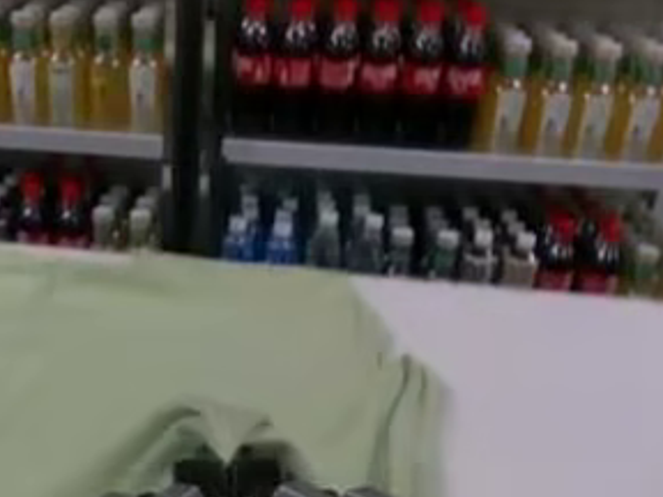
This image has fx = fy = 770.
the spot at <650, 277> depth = 144 centimeters.
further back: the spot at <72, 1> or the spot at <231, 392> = The spot at <72, 1>.
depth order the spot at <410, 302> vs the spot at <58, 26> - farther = The spot at <58, 26>.
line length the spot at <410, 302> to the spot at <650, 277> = 95 centimeters.
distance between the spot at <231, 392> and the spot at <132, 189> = 113 centimeters.
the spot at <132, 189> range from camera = 153 centimeters.
